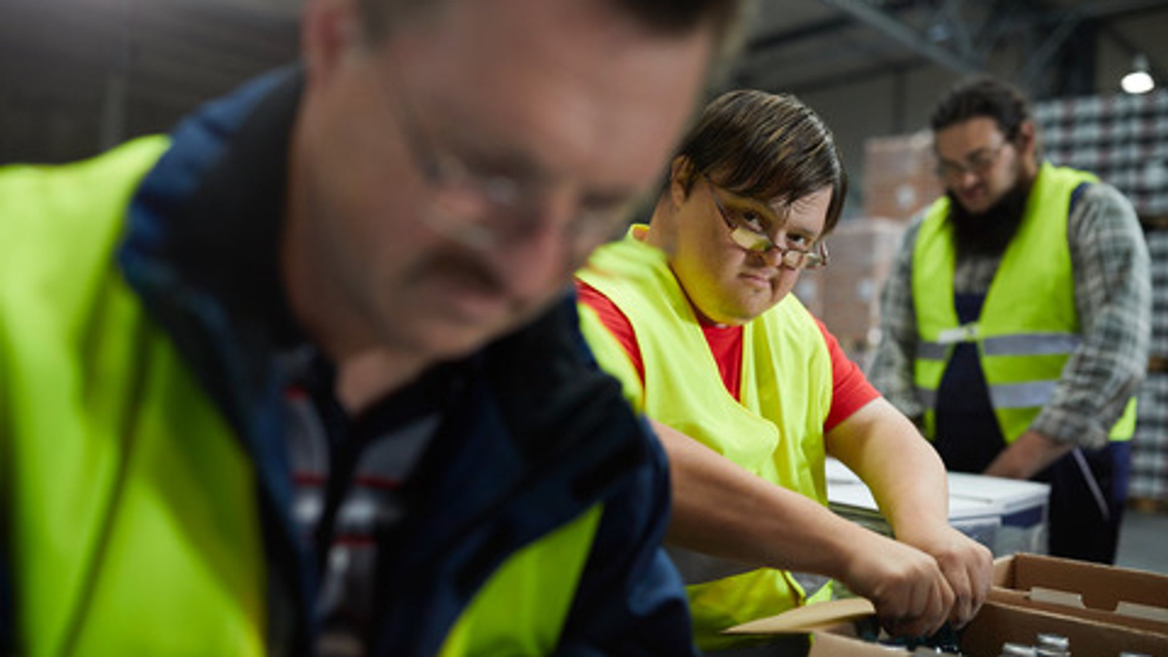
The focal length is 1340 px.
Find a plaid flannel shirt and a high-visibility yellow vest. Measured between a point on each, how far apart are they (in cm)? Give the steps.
Plaid flannel shirt: pixel (1096, 308), depth ≈ 259.5 cm
High-visibility yellow vest: pixel (714, 413), depth ≈ 172.0 cm
Offset in the image plane ≈ 84.0 cm
Depth offset = 259.5 - 172.0 = 87.5 cm
Straight-line distance = √(offset in the image plane² + depth offset²) = √(84.0² + 87.5²) = 121.3 cm
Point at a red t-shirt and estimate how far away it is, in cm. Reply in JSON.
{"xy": [730, 357], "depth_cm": 185.8}
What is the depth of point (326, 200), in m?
1.080
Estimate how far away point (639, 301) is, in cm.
172.0
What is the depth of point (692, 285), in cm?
181.1
